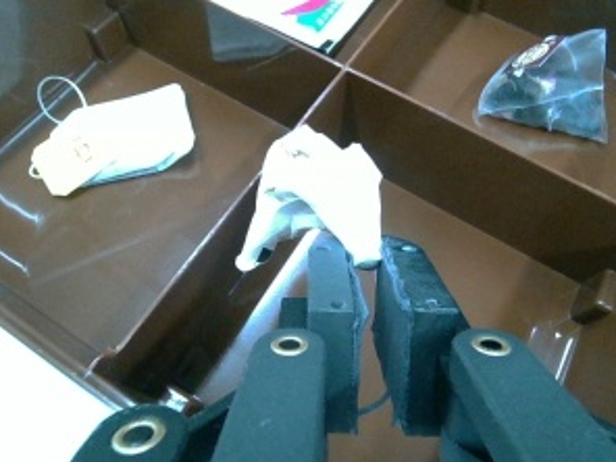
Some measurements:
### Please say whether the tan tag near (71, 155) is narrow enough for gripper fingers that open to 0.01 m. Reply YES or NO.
NO

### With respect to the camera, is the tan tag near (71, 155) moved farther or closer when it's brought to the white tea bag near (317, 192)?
closer

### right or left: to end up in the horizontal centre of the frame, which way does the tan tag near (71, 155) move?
right

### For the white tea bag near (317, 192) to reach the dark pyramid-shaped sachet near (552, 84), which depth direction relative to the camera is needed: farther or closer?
farther

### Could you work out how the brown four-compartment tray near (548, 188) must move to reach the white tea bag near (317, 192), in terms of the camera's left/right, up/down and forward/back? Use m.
left 0.077 m, down 0.008 m, back 0.053 m

